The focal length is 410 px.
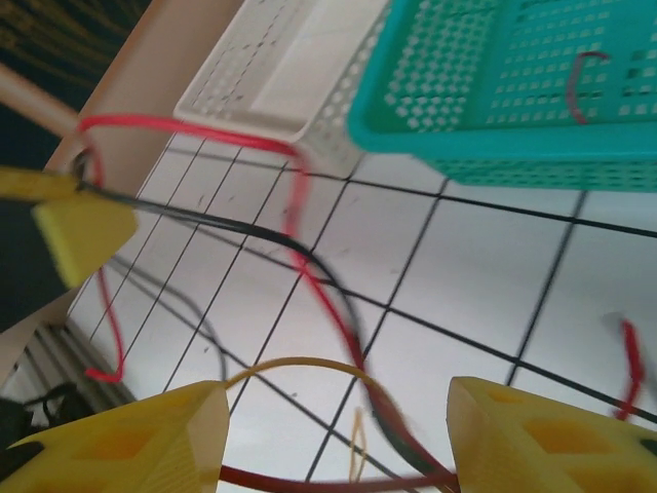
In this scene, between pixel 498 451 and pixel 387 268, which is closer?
pixel 498 451

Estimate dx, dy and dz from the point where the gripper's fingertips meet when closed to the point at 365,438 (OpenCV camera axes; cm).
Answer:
(2.4, 9.7, 19.0)

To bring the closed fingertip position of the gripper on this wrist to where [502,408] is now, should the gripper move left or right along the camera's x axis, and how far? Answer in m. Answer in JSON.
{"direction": "right", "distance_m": 0.030}

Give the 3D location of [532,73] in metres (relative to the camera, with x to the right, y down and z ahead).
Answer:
(0.163, -0.142, 0.322)

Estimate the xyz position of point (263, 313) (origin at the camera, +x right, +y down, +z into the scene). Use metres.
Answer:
(-0.062, 0.060, 0.386)

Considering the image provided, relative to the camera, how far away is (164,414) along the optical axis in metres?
0.074

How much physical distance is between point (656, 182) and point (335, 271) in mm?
230

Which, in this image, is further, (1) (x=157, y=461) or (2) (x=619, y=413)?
(2) (x=619, y=413)

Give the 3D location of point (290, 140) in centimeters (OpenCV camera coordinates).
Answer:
(-3.1, -9.1, 33.3)

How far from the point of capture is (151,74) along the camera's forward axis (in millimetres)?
692

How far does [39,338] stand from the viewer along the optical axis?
0.641 meters

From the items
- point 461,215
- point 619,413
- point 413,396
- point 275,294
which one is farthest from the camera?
point 275,294

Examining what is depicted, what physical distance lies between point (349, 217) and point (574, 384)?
218mm

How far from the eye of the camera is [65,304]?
64.0 centimetres

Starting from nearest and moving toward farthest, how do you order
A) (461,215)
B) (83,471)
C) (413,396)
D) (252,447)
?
(83,471), (413,396), (461,215), (252,447)

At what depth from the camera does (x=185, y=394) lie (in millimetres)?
82

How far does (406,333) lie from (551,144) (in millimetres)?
164

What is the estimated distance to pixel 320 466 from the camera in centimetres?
29.2

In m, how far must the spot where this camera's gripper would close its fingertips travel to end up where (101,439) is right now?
0.048

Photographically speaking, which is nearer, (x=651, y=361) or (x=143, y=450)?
(x=143, y=450)

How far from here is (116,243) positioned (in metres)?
0.170

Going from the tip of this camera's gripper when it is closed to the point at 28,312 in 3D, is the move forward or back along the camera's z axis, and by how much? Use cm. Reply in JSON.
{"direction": "forward", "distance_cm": 5.9}

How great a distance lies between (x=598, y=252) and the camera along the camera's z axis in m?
0.248

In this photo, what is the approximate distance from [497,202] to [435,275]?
70mm

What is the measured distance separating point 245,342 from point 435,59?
29.3cm

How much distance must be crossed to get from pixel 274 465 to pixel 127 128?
602mm

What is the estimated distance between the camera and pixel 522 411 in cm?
7.3
